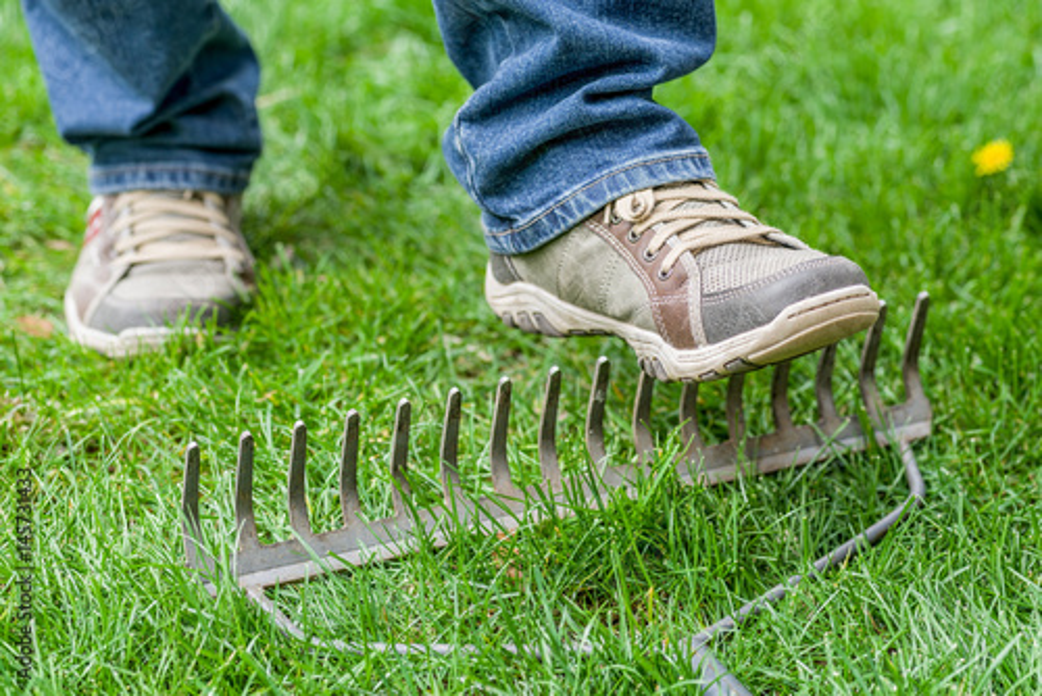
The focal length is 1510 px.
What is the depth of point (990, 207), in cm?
133.9
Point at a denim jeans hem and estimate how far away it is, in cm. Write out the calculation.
Pixel: (594, 199)
Opposite edges: (488, 244), (707, 155)
Size in the image = sqrt((707 - 488)^2 + (244 - 155)^2) = 236 px
Physical size ≈ 15.7 cm
Distance = focal length * physical size / size in the image = 1510 * 15.7 / 236 = 100.5 cm
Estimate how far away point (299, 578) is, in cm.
93.2
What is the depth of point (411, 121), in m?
1.575
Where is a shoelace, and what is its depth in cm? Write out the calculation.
Pixel: (686, 219)
Opposite edges: (605, 215), (780, 232)
Size in the image = sqrt((780 - 605)^2 + (232 - 215)^2) = 176 px
Physical size ≈ 11.5 cm
Distance = focal length * physical size / size in the image = 1510 * 11.5 / 176 = 98.7 cm
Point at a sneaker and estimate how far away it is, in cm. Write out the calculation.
Pixel: (686, 286)
Opposite edges: (486, 274), (878, 303)
Size in the image = sqrt((878 - 486)^2 + (303 - 274)^2) = 393 px
Physical size ≈ 25.3 cm
Distance = focal length * physical size / size in the image = 1510 * 25.3 / 393 = 97.2 cm
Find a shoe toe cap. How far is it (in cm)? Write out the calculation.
Pixel: (165, 303)
Opposite edges: (92, 313), (242, 294)
Size in the image = sqrt((242 - 92)^2 + (313 - 294)^2) = 151 px
Physical size ≈ 11.7 cm
Distance = focal length * physical size / size in the image = 1510 * 11.7 / 151 = 117.0 cm
